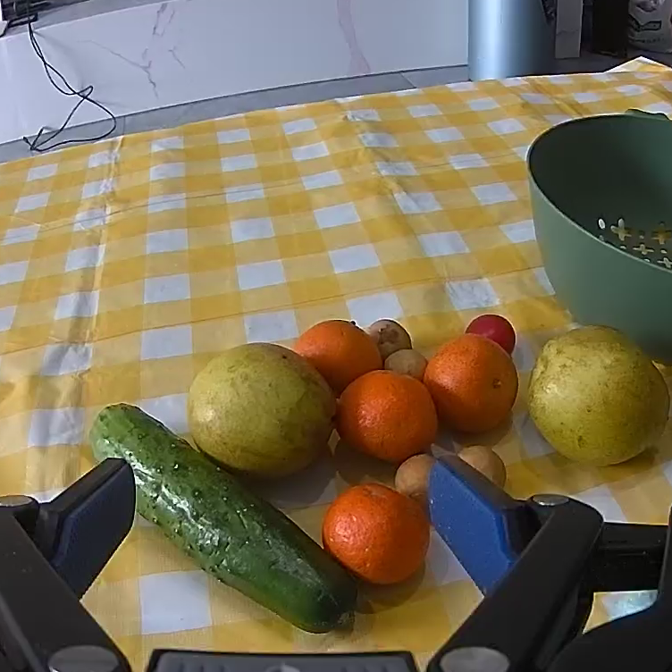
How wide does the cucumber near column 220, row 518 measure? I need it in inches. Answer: Approximately 1.5 in.
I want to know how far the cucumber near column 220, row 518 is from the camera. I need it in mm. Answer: Approximately 256 mm.
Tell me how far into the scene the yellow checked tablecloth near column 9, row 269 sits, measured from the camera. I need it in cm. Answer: Approximately 48.0 cm.
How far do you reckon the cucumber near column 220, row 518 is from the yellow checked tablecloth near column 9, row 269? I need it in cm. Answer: Approximately 31.1 cm.
